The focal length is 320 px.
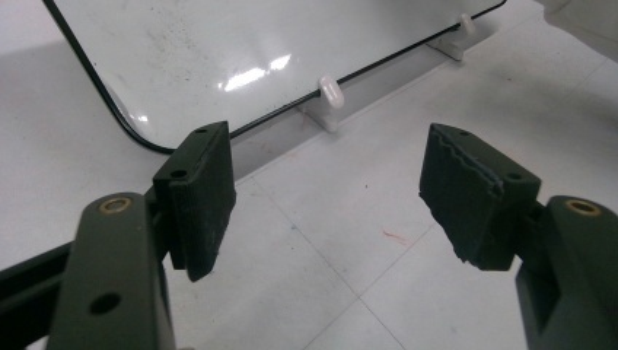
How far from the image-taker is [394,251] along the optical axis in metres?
0.17

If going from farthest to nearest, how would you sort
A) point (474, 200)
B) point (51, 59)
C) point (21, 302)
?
point (51, 59) → point (474, 200) → point (21, 302)

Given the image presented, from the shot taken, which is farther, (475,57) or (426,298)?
(475,57)

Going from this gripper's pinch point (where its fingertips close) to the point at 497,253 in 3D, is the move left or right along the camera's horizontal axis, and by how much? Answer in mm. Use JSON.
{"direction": "right", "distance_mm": 45}

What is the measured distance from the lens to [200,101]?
0.17 meters

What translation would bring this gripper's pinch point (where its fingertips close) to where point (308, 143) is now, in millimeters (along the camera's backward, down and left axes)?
(-108, -17, 5)

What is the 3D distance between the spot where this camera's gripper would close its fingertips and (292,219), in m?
0.08

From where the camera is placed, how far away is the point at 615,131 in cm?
26.5

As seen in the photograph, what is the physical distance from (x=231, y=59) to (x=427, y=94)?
0.17m

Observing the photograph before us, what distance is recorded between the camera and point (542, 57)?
32.6 centimetres

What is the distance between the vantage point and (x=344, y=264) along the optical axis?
0.17 meters

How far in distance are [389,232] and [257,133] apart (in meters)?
0.11

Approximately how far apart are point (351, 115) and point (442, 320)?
14.6cm

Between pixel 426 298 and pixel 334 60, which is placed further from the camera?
pixel 334 60

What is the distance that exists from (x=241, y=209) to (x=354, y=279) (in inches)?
2.87

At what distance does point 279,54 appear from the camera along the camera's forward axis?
0.621 ft

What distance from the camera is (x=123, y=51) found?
14.8 cm

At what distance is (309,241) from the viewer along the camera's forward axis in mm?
172

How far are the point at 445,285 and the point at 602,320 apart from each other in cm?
12.5

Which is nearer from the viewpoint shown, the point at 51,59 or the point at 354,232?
the point at 354,232

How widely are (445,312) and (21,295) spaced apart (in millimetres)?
163

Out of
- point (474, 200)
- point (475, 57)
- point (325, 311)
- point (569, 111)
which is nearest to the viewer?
point (474, 200)

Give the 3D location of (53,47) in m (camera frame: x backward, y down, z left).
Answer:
(-0.250, -0.102, 0.204)

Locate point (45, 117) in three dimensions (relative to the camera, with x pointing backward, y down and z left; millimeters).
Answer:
(-205, -38, 172)

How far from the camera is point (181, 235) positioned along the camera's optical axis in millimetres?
80

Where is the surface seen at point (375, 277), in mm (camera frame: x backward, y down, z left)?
(-164, 53, -34)

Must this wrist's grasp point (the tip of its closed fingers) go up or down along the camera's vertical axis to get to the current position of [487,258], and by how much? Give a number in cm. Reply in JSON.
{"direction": "down", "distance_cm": 2.7}
